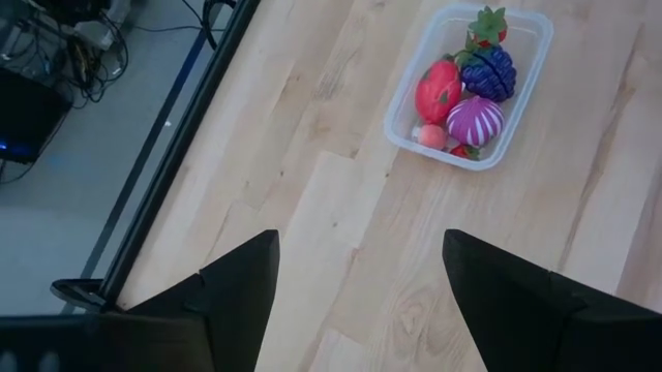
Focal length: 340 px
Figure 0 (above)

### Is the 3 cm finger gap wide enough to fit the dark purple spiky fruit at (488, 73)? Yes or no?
No

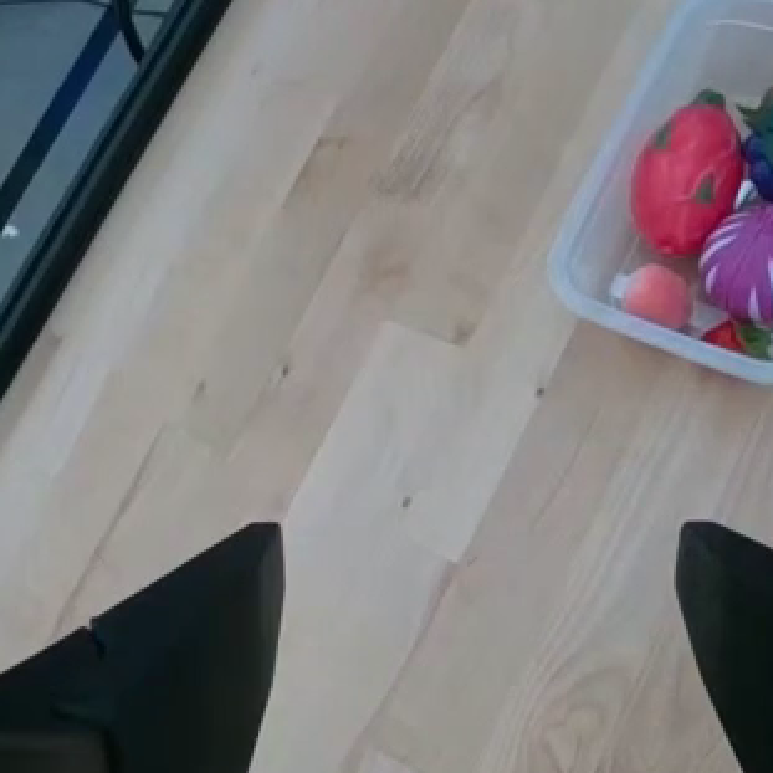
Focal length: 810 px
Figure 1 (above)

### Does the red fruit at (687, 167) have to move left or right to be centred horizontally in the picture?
Left

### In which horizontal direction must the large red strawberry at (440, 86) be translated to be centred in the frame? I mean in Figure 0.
Left

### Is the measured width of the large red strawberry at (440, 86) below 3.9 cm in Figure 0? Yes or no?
No

